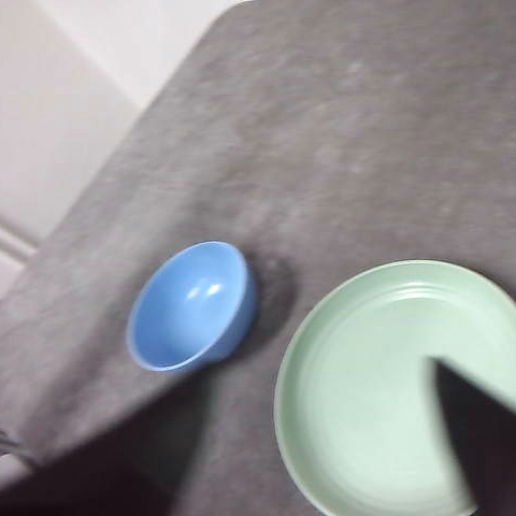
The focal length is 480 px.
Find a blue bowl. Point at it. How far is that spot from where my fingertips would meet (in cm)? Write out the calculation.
Where the fingertips would meet: pixel (325, 373), depth: about 12.3 cm
Blue bowl: pixel (191, 316), depth: about 51.4 cm
Forward = object depth - fingertip depth = 51.4 - 12.3 = 39.1 cm
Right of the fingertips: about -13.8 cm
Down from the fingertips: about 3.4 cm
Total distance = sqrt(forward^2 + right^2 + down^2) = sqrt(39.1^2 + (-13.8)^2 + 3.4^2) = 41.6 cm
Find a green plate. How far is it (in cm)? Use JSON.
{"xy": [363, 441], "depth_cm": 35.8}
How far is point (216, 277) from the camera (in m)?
0.516
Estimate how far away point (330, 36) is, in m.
0.697
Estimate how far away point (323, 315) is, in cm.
41.1
